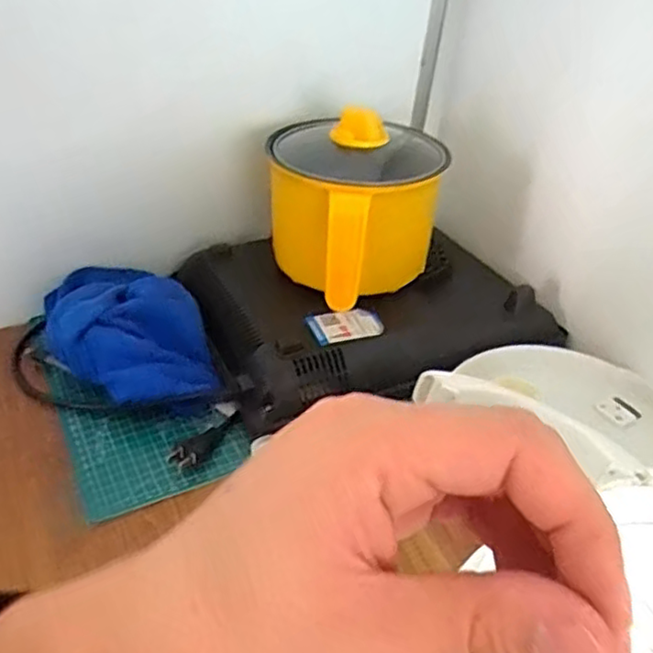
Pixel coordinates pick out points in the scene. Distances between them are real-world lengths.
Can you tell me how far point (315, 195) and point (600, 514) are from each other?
45.7 cm

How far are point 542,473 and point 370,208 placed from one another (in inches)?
16.98

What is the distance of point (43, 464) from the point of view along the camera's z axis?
1.787ft

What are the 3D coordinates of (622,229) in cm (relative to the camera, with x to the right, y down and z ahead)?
(28.5, -9.3, 64.7)

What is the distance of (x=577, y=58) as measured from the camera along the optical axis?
2.482 ft

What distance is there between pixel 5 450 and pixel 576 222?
1.834ft

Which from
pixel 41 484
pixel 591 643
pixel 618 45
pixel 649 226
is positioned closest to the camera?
pixel 591 643

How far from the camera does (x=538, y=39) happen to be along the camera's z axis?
0.745m

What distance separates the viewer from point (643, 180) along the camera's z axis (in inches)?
24.83

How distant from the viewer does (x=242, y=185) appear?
2.668 feet

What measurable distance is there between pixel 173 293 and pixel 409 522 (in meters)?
0.451

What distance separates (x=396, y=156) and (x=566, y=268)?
0.665 feet

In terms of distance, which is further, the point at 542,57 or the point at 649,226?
the point at 542,57

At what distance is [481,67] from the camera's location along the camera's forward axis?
0.760 m

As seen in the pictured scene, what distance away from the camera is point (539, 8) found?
0.723 m

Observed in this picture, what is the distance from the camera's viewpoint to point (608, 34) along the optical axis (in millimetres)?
737

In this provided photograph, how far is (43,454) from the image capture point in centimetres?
54.9

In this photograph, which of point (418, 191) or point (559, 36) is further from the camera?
point (559, 36)

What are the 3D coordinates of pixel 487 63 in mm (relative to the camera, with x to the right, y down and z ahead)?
(182, -297, 758)

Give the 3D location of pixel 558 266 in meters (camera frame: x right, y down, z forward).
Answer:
(0.231, -0.060, 0.669)

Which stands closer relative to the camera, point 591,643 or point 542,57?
point 591,643

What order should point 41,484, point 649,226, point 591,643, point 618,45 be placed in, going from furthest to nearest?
point 618,45 > point 649,226 > point 41,484 > point 591,643
